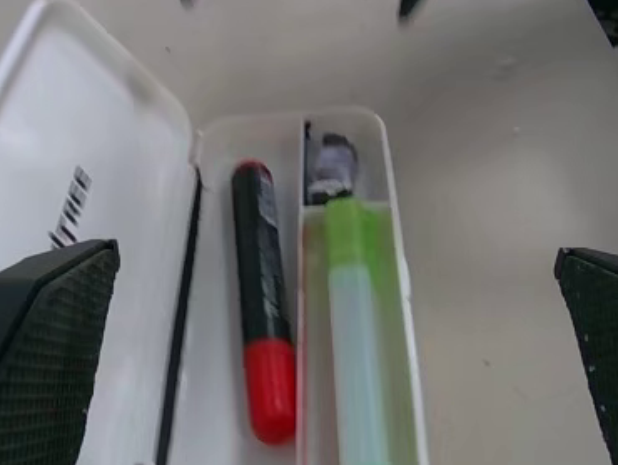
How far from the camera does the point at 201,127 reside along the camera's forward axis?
313 mm

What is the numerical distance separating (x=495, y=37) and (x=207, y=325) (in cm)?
22.2

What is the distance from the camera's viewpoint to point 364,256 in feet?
0.837

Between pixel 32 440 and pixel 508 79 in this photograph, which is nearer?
pixel 32 440

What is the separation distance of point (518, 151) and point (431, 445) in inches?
5.70

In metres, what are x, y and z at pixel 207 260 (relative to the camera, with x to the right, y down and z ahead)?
(-0.041, 0.011, 0.266)

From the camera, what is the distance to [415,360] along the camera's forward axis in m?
0.226

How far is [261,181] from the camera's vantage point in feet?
0.906

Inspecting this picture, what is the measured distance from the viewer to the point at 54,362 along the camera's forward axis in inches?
3.02

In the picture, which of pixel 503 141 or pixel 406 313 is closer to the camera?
pixel 406 313

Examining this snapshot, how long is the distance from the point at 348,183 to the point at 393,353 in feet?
0.275

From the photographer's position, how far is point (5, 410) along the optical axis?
0.211 feet

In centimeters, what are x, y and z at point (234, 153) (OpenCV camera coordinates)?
(-3.4, -3.6, 30.1)

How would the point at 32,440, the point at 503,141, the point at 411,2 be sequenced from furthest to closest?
the point at 503,141, the point at 411,2, the point at 32,440

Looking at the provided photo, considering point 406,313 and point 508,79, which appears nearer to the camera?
point 406,313

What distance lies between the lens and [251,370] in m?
0.225

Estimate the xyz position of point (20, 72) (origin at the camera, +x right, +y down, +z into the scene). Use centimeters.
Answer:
(-9.2, -5.1, 20.6)

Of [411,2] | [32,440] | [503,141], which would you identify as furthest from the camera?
[503,141]

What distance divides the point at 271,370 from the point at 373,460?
45 mm

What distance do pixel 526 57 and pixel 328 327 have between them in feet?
0.621

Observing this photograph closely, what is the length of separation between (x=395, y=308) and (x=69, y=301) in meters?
0.171

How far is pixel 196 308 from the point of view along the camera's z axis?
252mm

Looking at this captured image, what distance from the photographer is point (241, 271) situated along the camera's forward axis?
25.0 centimetres
